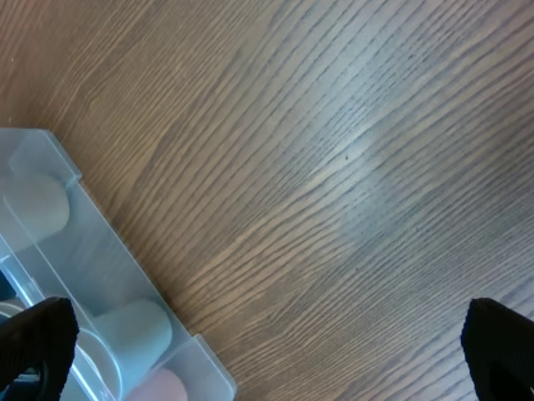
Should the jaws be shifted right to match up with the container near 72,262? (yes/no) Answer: no
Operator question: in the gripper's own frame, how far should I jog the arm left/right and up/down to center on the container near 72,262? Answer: Go 17.5 centimeters left and 15.7 centimeters down.
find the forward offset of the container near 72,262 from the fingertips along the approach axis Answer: Around 22.9 centimeters to go.
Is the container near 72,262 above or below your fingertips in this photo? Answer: The container near 72,262 appears above the fingertips in the photo.
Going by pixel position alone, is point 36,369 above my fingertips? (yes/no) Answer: No.
